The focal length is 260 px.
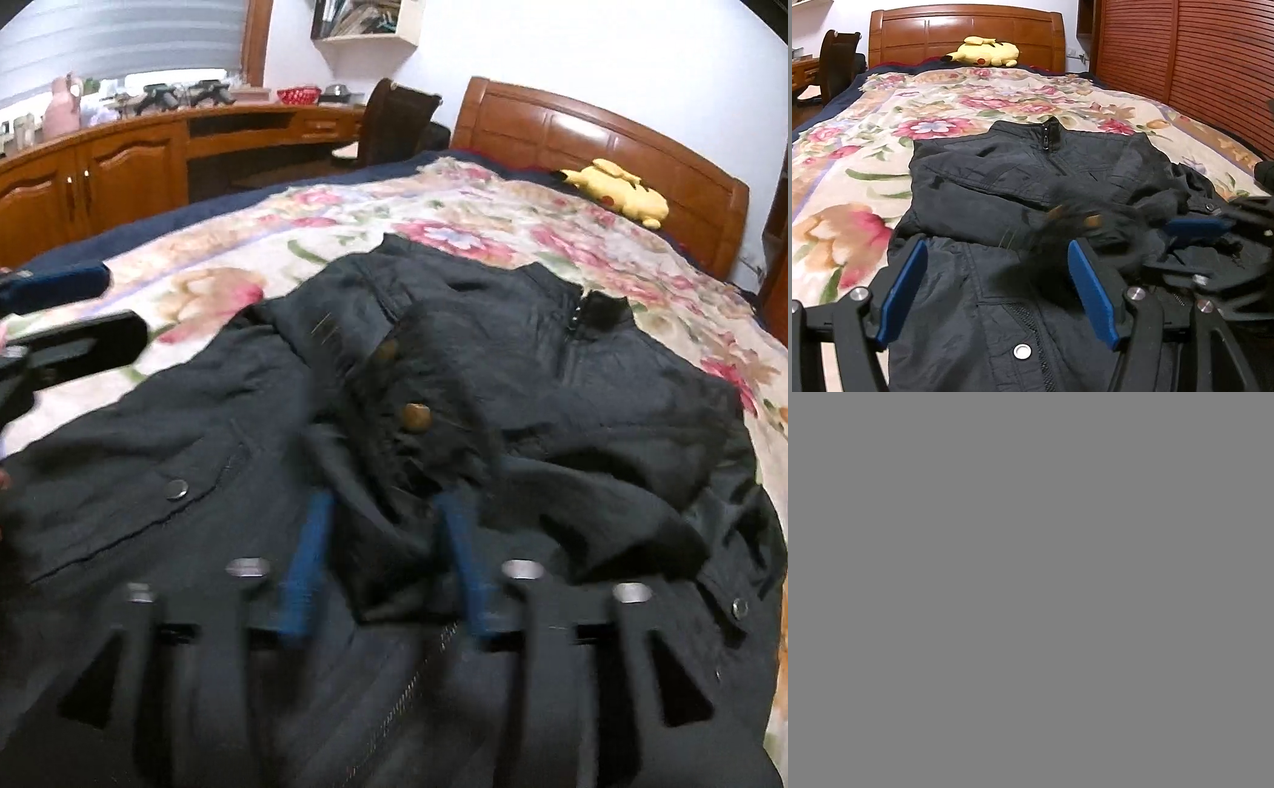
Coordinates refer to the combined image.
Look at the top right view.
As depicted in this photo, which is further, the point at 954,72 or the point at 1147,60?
the point at 954,72

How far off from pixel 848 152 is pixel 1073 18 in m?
2.058

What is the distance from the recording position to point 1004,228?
0.935ft

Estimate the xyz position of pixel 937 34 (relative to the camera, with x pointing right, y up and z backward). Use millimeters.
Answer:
(-632, 1121, -1427)

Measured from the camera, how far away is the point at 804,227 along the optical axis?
240 mm

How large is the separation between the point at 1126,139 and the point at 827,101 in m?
1.216

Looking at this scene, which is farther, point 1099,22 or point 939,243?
point 1099,22

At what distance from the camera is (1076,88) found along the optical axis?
1.277 meters

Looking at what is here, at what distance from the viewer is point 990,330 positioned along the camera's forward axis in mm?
186

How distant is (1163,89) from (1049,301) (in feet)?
4.127

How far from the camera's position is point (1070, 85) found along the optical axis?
1.338 metres

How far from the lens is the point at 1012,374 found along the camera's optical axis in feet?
0.496

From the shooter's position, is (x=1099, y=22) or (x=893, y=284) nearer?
(x=893, y=284)

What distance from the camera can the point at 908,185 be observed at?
0.363 metres

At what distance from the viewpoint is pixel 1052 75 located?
1.651m

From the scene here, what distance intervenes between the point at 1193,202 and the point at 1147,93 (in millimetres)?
1089

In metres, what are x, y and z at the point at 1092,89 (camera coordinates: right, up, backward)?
(0.317, 0.536, -1.211)
